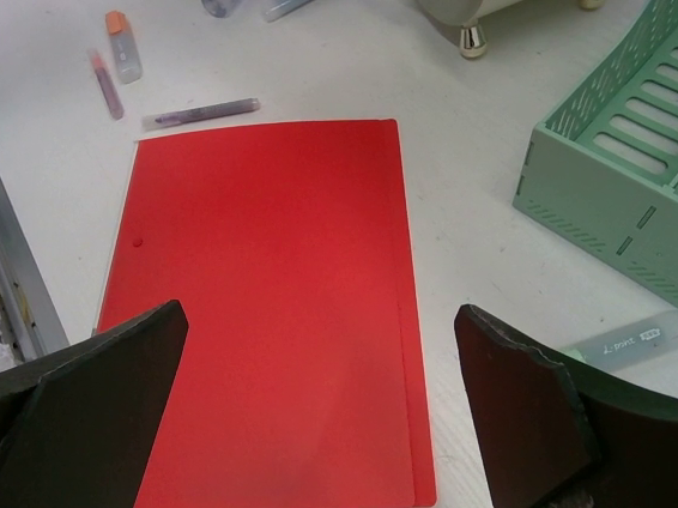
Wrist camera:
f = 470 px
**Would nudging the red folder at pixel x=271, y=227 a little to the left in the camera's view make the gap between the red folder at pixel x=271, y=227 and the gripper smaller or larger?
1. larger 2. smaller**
1

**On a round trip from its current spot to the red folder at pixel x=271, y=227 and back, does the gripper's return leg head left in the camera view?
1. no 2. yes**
1

